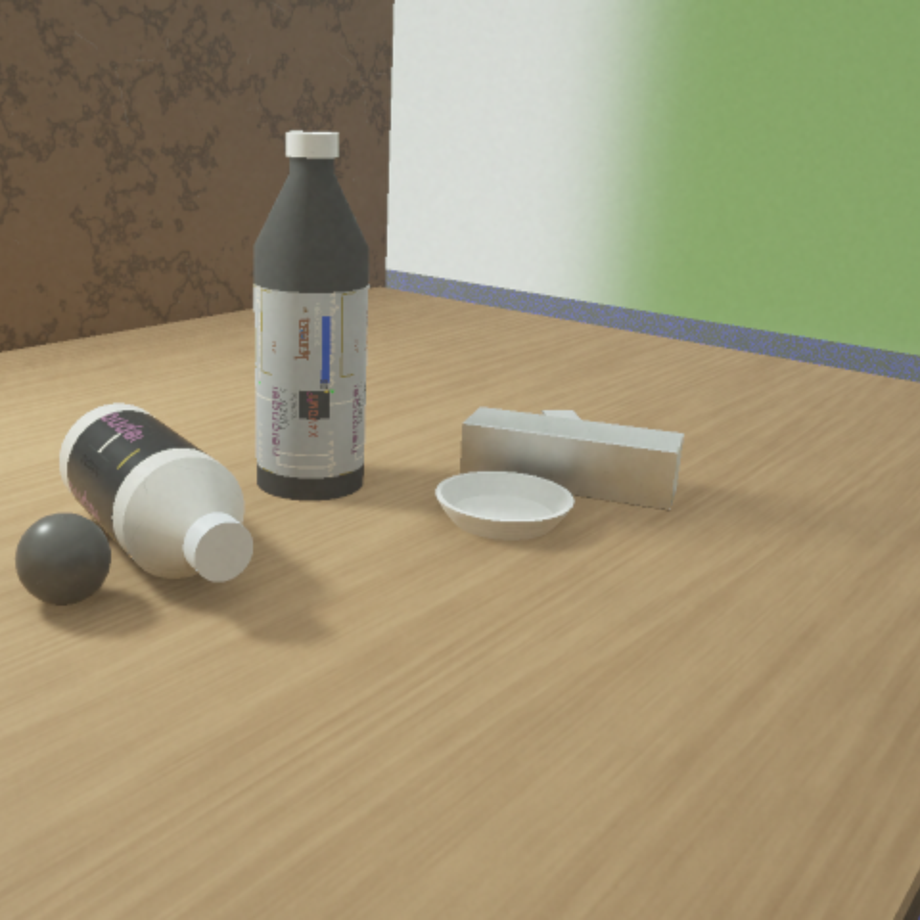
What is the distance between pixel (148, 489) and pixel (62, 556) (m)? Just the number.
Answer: 0.051
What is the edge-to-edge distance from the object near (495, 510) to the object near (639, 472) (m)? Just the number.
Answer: 0.016
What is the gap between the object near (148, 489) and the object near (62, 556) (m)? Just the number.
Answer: 0.007
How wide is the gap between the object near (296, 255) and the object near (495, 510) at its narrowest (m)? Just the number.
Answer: 0.056
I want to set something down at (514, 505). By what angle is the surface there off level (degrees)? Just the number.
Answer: 2
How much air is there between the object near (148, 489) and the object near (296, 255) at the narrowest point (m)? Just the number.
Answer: 0.056
